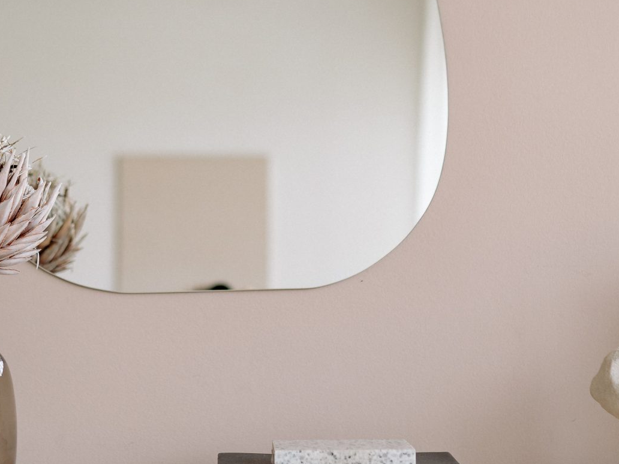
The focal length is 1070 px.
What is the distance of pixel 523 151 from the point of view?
1.73m

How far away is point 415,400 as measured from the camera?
5.65ft

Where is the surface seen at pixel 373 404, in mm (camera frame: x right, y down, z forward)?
(98, 267, 1715)

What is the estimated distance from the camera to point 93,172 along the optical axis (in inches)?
65.7

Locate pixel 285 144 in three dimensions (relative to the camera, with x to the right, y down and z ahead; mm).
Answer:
(-39, -141, 1702)

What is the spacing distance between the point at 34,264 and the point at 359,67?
0.60 metres

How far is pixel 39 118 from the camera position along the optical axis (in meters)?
1.66

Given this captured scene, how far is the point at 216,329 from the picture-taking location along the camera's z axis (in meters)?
1.70

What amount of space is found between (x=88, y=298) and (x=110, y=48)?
1.31 feet

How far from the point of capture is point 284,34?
5.57ft

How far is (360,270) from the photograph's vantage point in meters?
1.71

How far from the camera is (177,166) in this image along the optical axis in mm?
1683

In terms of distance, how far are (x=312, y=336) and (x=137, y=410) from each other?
0.97ft

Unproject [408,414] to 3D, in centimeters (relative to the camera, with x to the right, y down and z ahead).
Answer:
(15, 28, 172)

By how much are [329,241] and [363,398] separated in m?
0.25

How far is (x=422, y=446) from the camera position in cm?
172

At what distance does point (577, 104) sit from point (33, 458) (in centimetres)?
102

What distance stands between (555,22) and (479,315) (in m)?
0.49
